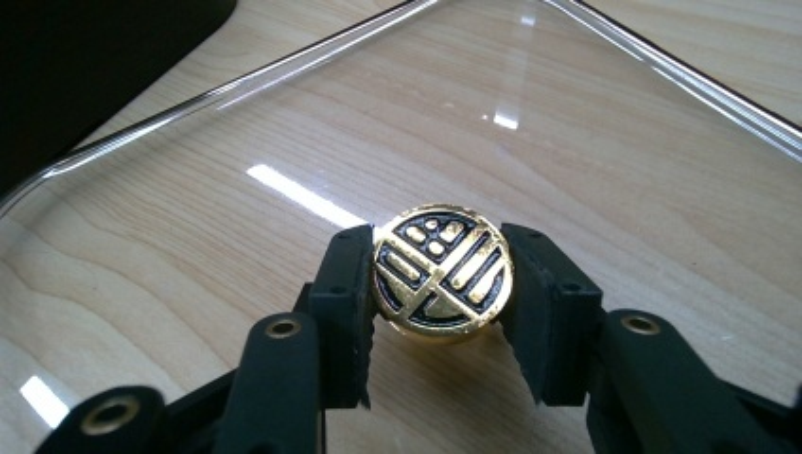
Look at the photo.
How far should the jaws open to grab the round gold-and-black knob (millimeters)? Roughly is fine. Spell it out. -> twenty-seven millimetres
